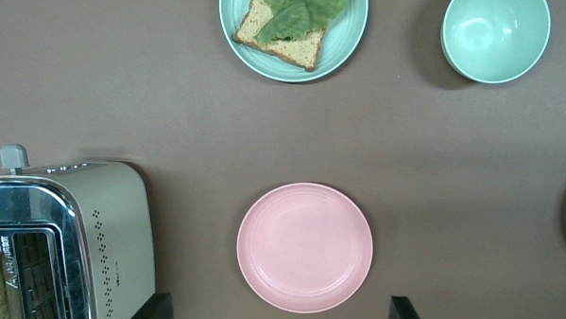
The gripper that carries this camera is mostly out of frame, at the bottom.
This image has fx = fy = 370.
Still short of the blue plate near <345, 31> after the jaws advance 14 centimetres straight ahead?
Yes.

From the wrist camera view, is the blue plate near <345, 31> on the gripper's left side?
No.

